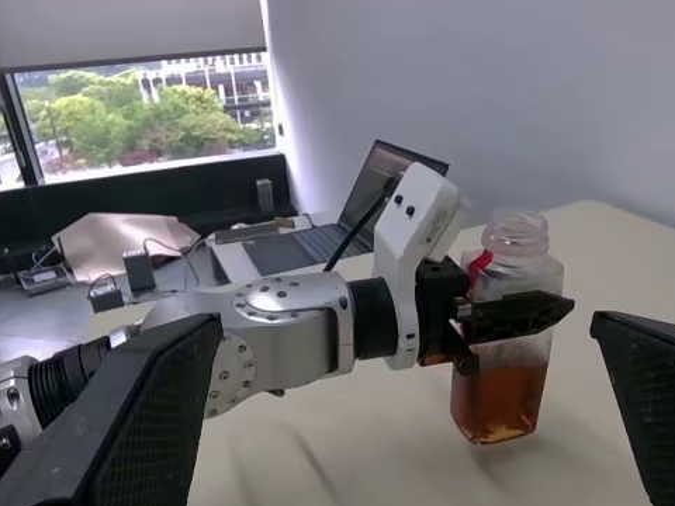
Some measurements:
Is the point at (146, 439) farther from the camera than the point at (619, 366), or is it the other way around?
The point at (619, 366)
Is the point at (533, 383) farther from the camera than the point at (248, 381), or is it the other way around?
The point at (533, 383)
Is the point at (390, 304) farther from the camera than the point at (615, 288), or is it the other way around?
The point at (615, 288)
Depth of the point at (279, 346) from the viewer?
~10.9 in
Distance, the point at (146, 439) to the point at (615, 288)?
~23.7 in
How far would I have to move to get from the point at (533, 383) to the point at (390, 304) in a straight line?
~4.7 in
